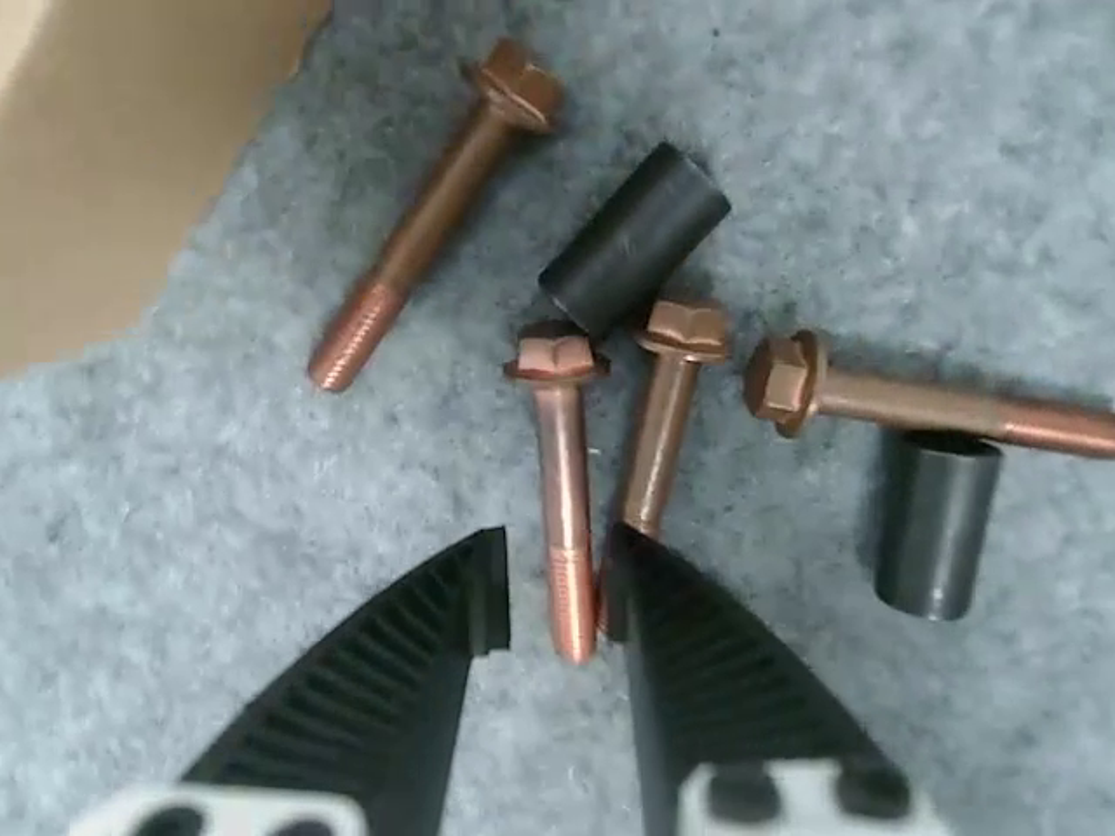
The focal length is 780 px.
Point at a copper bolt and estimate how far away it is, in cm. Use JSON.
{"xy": [520, 94], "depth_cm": 13.6}
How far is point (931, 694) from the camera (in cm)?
17.9
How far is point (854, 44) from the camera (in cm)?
14.4
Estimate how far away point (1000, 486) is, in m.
0.17
